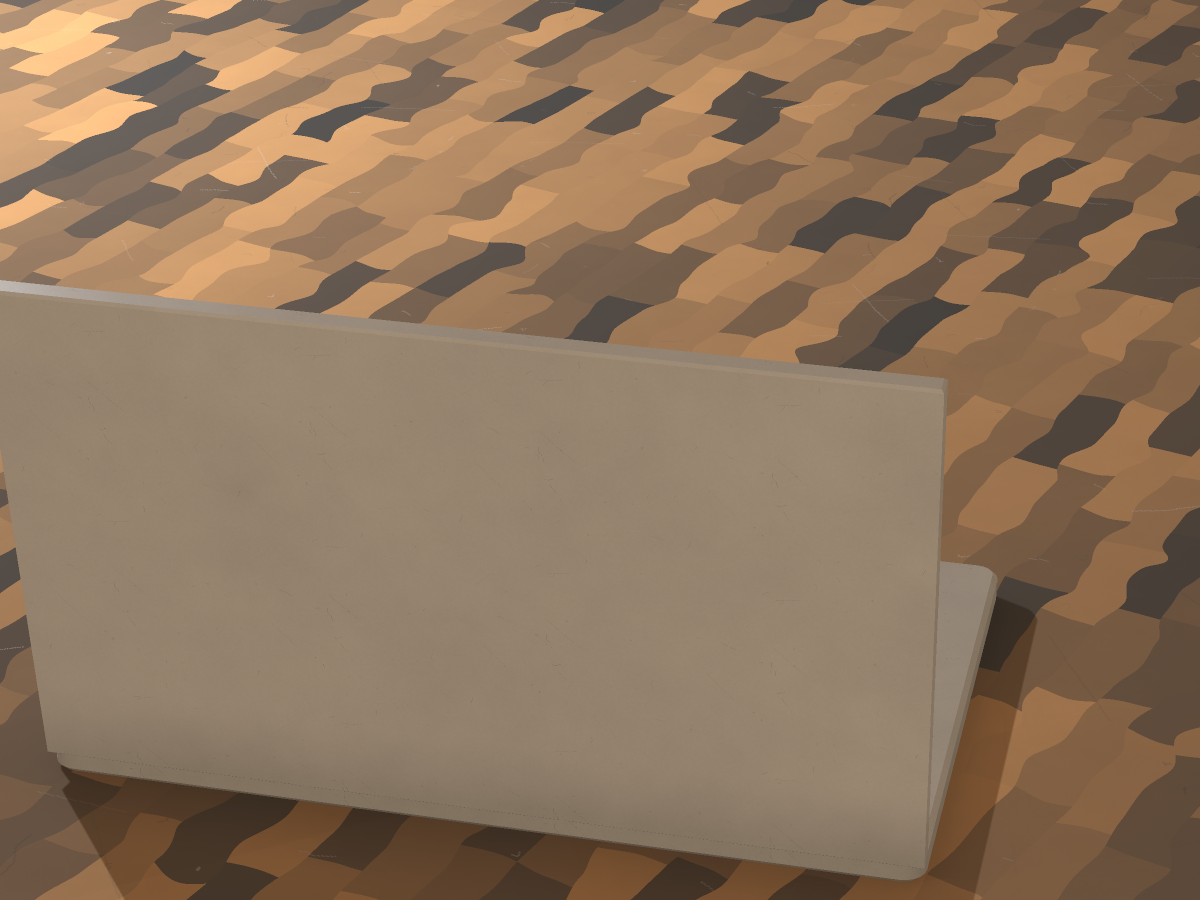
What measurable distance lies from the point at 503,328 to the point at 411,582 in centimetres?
43.9

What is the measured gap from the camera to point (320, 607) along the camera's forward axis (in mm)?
1084

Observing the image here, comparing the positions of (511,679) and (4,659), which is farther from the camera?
(4,659)

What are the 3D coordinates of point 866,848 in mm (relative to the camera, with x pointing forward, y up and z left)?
(1090, -132, -88)

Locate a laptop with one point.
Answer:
(490, 576)

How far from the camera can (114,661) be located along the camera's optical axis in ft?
3.670

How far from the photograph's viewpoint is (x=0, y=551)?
51.18 inches

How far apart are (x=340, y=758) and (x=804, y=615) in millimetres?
181

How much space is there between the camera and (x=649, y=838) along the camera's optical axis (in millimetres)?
1110

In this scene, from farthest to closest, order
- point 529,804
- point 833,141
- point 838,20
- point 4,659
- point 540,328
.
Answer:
1. point 838,20
2. point 833,141
3. point 540,328
4. point 4,659
5. point 529,804

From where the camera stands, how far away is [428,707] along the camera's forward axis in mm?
1098

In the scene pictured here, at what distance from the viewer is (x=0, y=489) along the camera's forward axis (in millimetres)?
1348

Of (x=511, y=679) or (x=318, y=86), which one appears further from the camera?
(x=318, y=86)

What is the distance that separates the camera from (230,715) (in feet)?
3.677

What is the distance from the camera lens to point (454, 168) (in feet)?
5.493

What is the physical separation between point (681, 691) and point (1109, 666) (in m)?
0.227

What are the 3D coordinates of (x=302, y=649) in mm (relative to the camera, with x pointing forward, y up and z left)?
(1096, -67, 99)

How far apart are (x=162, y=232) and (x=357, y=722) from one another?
540mm
